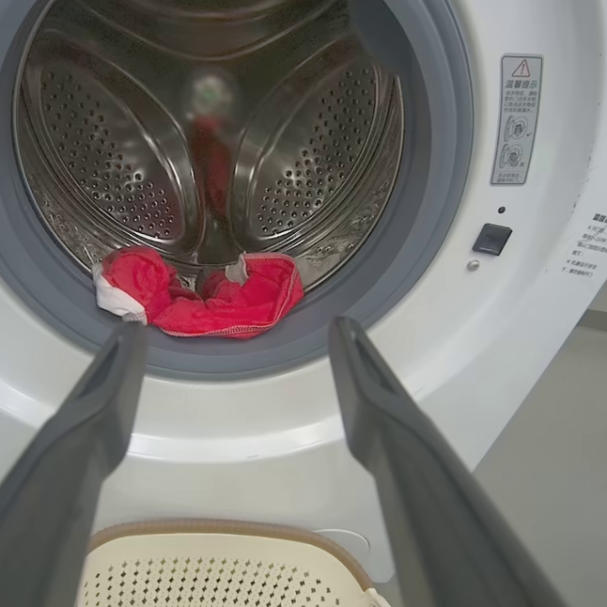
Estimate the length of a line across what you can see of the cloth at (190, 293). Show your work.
Actual span ≈ 17.5 cm
Edge pixels: (96, 289), (300, 298)
Span in the image = √((300 - 96)² + (298 - 289)²) = 204 px
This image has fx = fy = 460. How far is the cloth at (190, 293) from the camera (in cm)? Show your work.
Distance from the camera = focal length · actual span / span in the image = 460 · 17.5 / 204 = 39.5 cm
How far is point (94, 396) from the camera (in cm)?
8.3
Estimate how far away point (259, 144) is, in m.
0.636
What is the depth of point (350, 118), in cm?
63.4
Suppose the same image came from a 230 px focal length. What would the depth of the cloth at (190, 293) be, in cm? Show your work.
Distance from the camera = focal length · actual span / span in the image = 230 · 17.5 / 204 = 19.7 cm
